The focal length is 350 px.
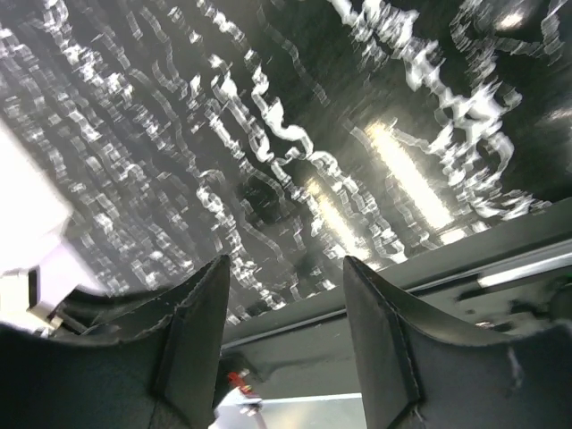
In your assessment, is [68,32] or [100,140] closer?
[68,32]

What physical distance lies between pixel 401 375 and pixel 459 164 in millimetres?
255

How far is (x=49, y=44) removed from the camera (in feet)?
1.66

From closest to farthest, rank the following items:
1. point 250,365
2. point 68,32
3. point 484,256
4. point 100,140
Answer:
point 484,256
point 68,32
point 100,140
point 250,365

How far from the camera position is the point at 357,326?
121 millimetres

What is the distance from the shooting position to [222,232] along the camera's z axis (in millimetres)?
493

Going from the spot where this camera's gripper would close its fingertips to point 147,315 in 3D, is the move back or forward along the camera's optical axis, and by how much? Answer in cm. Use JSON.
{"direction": "back", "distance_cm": 6.4}

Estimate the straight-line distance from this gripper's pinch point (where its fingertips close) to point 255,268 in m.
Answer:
0.35

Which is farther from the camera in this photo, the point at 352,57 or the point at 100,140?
the point at 100,140

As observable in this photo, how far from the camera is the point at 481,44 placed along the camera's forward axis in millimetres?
242

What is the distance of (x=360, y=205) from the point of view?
35.5 cm

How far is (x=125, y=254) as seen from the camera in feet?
2.27

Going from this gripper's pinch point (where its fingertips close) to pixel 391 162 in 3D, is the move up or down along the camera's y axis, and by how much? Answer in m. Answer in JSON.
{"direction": "up", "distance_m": 0.070}

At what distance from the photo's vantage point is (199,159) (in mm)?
449

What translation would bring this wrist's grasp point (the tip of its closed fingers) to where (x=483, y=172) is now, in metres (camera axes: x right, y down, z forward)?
(0.158, -0.056, 0.130)

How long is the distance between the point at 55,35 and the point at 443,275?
595 millimetres

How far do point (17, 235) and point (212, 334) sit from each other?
91.7 centimetres

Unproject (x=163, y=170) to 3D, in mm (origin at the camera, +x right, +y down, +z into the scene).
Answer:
(-181, -69, 499)

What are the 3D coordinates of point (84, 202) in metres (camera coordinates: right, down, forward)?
(-0.402, -0.031, 0.681)

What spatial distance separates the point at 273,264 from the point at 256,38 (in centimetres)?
26.9

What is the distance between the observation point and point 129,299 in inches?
16.88

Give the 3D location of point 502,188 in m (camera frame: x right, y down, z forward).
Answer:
(0.170, -0.024, 0.277)

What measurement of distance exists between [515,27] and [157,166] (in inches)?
17.27

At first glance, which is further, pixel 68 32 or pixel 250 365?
pixel 250 365

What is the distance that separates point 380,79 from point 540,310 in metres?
0.23

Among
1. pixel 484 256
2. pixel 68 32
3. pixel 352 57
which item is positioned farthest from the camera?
pixel 68 32

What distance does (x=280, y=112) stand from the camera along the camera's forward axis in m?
0.35
